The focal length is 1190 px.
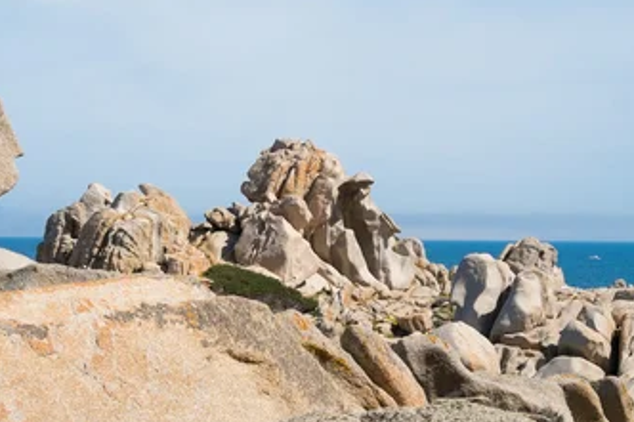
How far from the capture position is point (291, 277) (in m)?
59.3

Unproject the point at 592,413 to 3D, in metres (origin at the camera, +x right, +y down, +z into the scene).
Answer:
(5.24, 3.84, 22.68)

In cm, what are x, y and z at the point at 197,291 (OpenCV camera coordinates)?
(-98, 66, 973)

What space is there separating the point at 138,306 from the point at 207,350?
0.65 metres

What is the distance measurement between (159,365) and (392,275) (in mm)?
57808

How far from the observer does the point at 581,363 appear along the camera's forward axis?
32600 millimetres

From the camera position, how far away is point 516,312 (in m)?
43.5

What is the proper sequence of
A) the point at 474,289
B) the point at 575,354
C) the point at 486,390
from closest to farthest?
the point at 486,390, the point at 575,354, the point at 474,289

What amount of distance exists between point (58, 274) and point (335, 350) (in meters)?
2.68

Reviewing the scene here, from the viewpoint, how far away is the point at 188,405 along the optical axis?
8.52 m

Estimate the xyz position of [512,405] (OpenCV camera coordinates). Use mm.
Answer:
(3143, 3129, 19171)

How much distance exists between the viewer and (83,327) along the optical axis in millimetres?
8418

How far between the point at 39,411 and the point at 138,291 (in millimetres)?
1761

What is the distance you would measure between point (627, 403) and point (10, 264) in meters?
13.6

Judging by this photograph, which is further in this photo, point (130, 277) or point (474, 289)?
point (474, 289)

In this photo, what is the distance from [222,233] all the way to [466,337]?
29.5 m

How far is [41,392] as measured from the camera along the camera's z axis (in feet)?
25.4

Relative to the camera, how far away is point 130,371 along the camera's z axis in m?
8.43

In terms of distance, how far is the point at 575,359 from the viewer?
1303 inches

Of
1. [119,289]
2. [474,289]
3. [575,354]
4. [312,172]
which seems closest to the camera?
[119,289]

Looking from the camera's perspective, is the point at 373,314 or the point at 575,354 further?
the point at 373,314

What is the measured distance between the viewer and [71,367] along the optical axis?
8.06 metres
